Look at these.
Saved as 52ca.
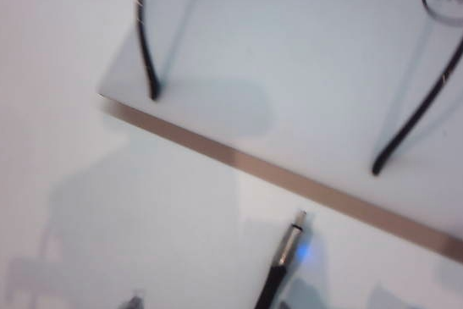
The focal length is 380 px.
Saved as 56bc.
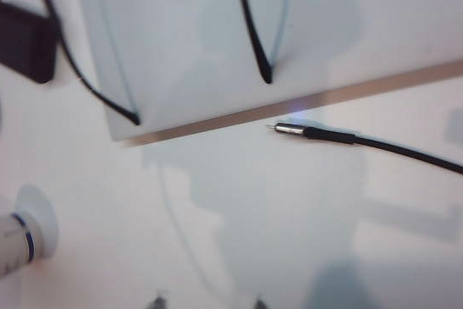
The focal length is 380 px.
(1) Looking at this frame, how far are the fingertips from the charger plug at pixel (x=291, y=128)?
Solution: 0.142 m.
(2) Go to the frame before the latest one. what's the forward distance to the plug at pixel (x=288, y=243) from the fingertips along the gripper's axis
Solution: 0.066 m.
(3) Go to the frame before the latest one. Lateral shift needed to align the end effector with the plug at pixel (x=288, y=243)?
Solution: 0.028 m to the right.
